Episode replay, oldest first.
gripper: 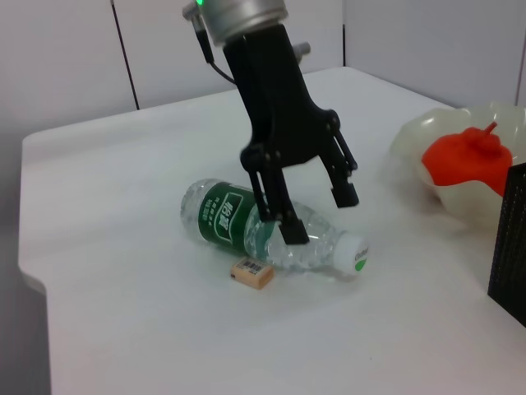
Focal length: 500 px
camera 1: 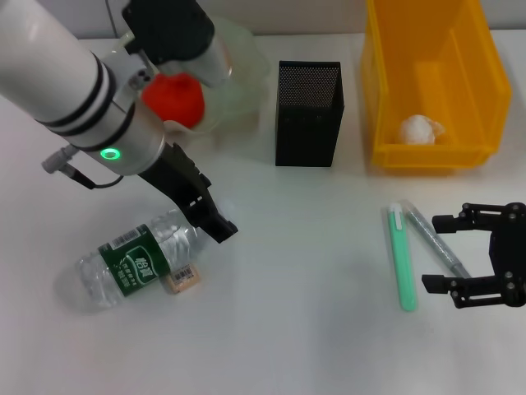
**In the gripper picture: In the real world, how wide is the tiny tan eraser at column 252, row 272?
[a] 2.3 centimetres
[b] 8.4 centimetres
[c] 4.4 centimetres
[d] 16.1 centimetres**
a

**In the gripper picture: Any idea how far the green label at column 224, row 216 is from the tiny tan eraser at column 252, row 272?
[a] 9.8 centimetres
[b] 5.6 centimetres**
b

